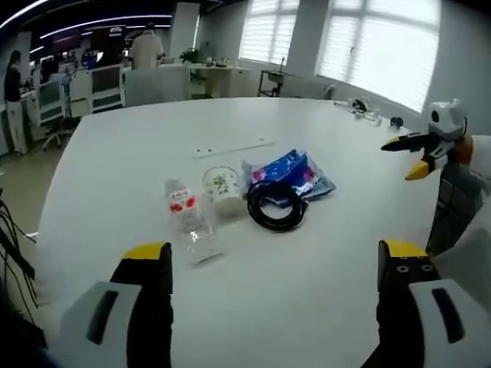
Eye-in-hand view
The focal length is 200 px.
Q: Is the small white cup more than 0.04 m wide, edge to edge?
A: Yes
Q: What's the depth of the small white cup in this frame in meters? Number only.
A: 0.351
